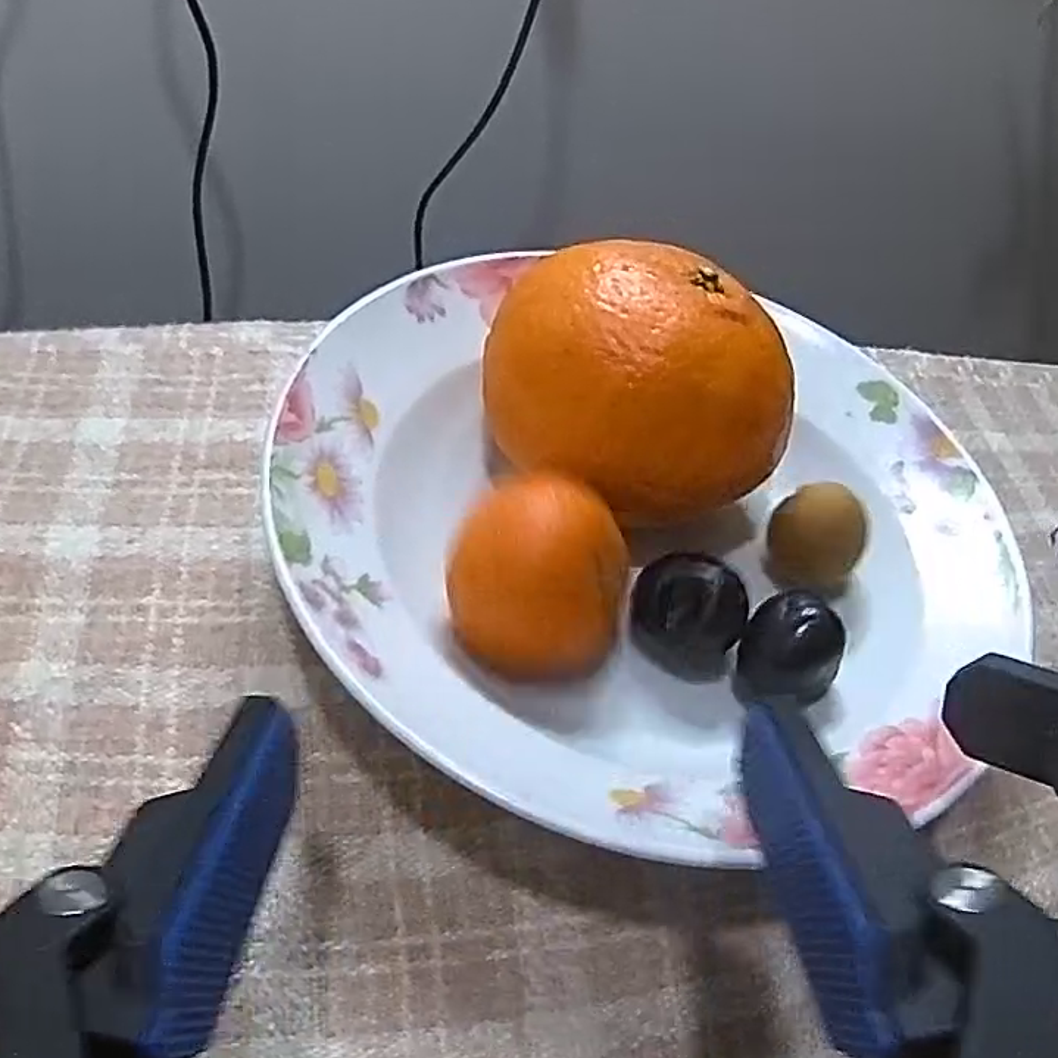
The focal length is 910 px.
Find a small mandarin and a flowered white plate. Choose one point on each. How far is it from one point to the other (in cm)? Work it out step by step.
Small mandarin: pixel (537, 574), depth ~ 16.6 cm
Flowered white plate: pixel (389, 415), depth ~ 20.8 cm
Offset across the image ~ 4.6 cm
Depth offset = 20.8 - 16.6 = 4.2 cm
Straight-line distance = sqrt(offset across the image**2 + depth offset**2) = sqrt(4.6**2 + 4.2**2) = 6.2 cm
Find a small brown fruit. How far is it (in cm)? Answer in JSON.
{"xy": [815, 534], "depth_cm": 20.3}
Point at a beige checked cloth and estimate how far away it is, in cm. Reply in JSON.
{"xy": [22, 503], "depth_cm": 19.2}
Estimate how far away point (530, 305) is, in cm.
19.6
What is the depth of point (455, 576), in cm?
17.3
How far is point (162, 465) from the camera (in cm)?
21.1
